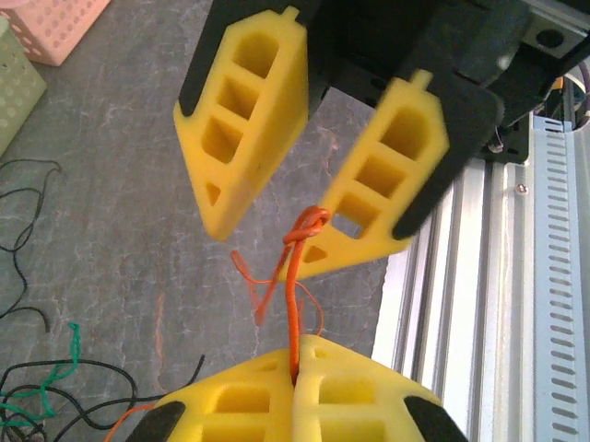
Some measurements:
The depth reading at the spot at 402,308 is 31.7cm.
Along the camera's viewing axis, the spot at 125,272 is 33.3cm out.
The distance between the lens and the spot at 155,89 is 42.1cm.
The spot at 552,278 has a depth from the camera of 32.7cm.
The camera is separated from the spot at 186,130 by 9.9cm.
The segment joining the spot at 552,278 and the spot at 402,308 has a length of 14.3cm.
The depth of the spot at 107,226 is 35.2cm.
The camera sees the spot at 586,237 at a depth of 34.3cm.
